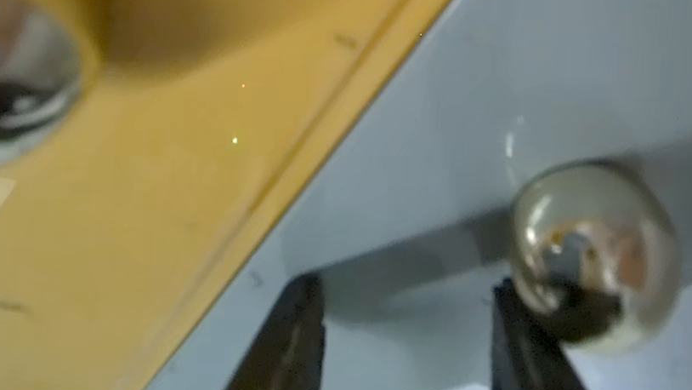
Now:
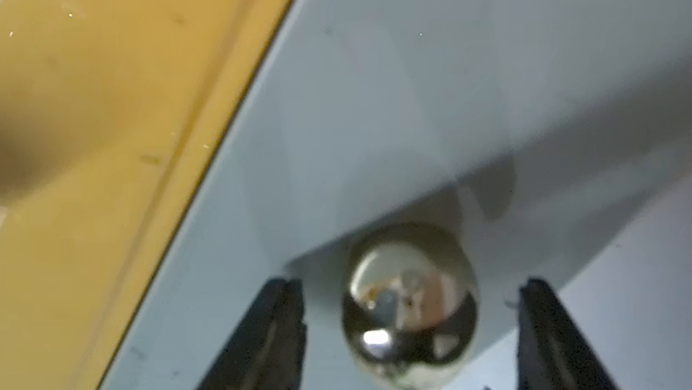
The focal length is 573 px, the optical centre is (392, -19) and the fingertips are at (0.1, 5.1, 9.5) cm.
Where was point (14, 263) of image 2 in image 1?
[155, 159]
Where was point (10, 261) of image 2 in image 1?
[152, 156]
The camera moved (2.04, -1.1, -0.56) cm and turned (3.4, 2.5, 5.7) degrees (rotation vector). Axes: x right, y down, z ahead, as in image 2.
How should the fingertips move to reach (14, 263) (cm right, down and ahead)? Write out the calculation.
Match in image 1: (155, 159)
Lens distortion: small
Corrected for the turn = (155, 159) rotated by (-3.4, -2.5, -5.7) degrees = (141, 226)
Parallax in x = 141 - 14 = 127 px
Pixels from centre = 141 - 392 = -251 px
Depth = (focal length * move right - pixels from centre * move ahead) / parallax = (573 * 2.04 - (-251) * (-0.56)) / 127 = (1168.92 - 140.56) / 127 = 1028.36 / 127 = 8.1 cm
Right of the camera ≈ -5.4 cm
Down from the camera ≈ 3.7 cm
From the fingertips = (right, down, depth) - fingertips = (-5.4, 3.7, 8.1) - (0.1, 5.1, 9.5) = (-5.5, -1.4, -1.4) cm
Would closing now pinch that exact spot? no
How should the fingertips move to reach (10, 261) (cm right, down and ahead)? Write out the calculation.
Match in image 1: (152, 156)
Lens distortion: small
Corrected for the turn = (152, 156) rotated by (-3.4, -2.5, -5.7) degrees = (138, 223)
Parallax in x = 138 - 10 = 128 px
Pixels from centre = 138 - 392 = -254 px
Depth = (focal length * move right - pixels from centre * move ahead) / parallax = (573 * 2.04 - (-254) * (-0.56)) / 128 = (1168.92 - 142.24) / 128 = 1026.68 / 128 = 8.0 cm
Right of the camera ≈ -5.4 cm
Down from the camera ≈ 3.7 cm
From the fingertips = (right, down, depth) - fingertips = (-5.4, 3.7, 8.0) - (0.1, 5.1, 9.5) = (-5.5, -1.4, -1.5) cm
Would closing now pinch that exact spot? no
